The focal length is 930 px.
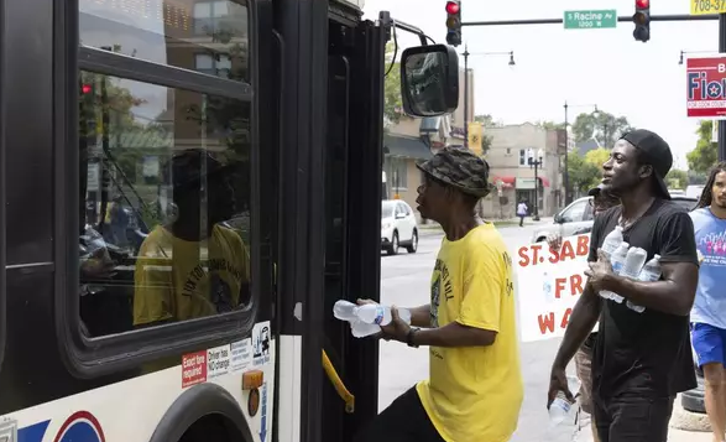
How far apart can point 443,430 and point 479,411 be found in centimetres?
20

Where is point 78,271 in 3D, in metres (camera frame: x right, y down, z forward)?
(-0.72, 0.13, 2.36)

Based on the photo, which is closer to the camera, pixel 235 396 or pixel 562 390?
pixel 235 396

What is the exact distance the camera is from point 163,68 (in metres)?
2.73

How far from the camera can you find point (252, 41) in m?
3.23

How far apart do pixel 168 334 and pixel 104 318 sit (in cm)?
28

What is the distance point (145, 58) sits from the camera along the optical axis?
2645mm

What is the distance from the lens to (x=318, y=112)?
3477 millimetres

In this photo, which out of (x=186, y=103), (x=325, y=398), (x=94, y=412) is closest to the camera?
(x=94, y=412)

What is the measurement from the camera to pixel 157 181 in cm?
293

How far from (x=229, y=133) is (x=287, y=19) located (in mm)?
551

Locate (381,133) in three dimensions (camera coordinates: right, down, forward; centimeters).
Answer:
(9, -41, 438)

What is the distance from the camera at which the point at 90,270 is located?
2514 mm

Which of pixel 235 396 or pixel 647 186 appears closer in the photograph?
pixel 235 396

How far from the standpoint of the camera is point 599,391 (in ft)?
12.8

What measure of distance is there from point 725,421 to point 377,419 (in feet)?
10.8

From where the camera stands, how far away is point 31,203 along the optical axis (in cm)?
220

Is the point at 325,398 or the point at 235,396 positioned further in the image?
the point at 325,398

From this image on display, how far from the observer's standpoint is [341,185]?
14.3 ft

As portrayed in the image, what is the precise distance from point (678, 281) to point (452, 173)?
3.18 ft

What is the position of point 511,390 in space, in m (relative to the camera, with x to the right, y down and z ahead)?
(0.58, 0.67, 3.68)

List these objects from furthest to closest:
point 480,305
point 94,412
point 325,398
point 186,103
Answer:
1. point 325,398
2. point 480,305
3. point 186,103
4. point 94,412

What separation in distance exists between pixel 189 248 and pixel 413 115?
1.82 meters
